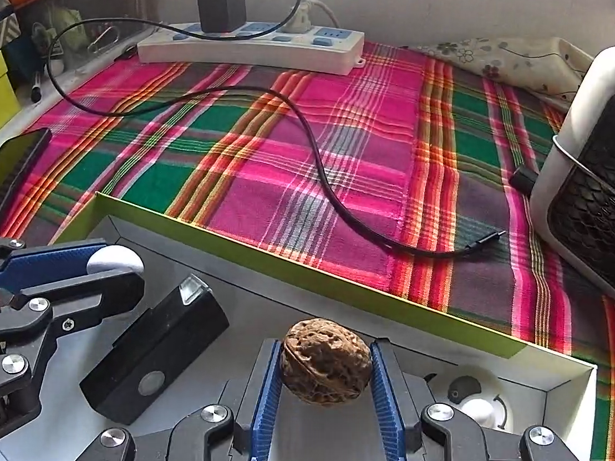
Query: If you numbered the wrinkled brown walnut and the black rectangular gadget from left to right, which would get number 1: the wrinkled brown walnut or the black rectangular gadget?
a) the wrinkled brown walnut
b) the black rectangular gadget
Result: b
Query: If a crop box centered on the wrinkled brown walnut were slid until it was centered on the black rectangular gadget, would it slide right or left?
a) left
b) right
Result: a
